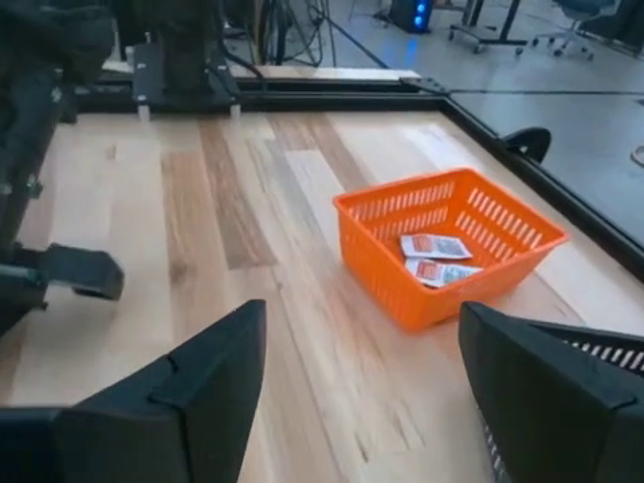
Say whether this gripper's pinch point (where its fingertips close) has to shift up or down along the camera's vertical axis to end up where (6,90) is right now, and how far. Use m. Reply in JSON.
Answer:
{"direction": "up", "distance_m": 0.099}

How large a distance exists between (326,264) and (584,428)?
11.61 inches

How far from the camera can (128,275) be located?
318mm

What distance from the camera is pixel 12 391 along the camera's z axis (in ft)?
0.783

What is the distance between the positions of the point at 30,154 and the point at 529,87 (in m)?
3.747

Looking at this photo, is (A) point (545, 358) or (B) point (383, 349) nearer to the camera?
(A) point (545, 358)

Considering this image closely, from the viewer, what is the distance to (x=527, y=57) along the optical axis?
4.047 m

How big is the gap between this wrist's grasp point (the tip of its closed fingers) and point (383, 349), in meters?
0.197

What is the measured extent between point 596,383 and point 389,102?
23.87 inches

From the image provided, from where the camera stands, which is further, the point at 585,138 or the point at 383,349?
the point at 585,138

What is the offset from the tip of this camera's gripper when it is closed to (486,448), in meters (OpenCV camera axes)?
(0.084, 0.101, 0.141)

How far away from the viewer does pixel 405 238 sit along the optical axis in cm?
38.4

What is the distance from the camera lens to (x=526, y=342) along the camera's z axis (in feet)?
0.263

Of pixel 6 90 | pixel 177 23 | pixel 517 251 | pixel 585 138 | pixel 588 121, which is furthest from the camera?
pixel 588 121

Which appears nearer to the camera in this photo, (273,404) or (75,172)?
(273,404)

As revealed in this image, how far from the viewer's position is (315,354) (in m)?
0.286

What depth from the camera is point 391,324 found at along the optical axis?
1.034 feet

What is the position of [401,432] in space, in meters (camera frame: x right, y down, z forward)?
(0.046, 0.111, 0.251)

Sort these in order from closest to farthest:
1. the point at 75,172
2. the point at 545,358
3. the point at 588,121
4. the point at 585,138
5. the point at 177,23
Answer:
the point at 545,358
the point at 75,172
the point at 177,23
the point at 585,138
the point at 588,121

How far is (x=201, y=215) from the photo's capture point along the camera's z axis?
0.385 m

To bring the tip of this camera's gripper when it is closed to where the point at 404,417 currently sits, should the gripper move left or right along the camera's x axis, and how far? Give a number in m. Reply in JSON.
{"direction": "right", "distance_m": 0.038}

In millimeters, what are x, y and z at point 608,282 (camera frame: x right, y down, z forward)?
(257, 37, 387)

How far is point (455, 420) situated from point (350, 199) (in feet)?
0.558

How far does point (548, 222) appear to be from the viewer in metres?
0.340

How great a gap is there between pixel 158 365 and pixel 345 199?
0.271 metres

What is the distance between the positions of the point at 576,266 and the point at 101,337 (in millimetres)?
397

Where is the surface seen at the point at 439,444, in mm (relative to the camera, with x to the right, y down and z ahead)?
(67, 117, 248)
